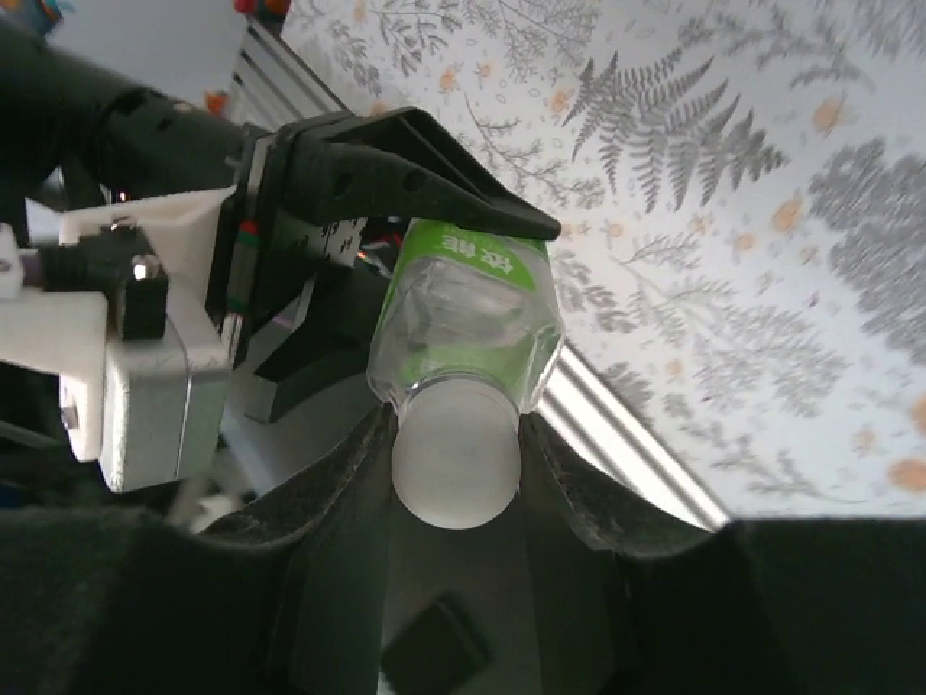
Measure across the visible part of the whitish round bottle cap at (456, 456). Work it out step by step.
True size ~ 3.5 cm
Edges: (456, 380), (456, 529)
Apparent size = 529 - 380 = 149 px
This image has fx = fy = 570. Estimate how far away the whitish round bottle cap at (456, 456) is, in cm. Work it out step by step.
Depth = focal length * true size / apparent size = 570 * 3.5 / 149 = 13.4 cm
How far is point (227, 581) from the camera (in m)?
0.048
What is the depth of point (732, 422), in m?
0.381
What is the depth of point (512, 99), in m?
0.454
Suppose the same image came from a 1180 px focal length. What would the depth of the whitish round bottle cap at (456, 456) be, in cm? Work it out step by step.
Depth = focal length * true size / apparent size = 1180 * 3.5 / 149 = 27.7 cm
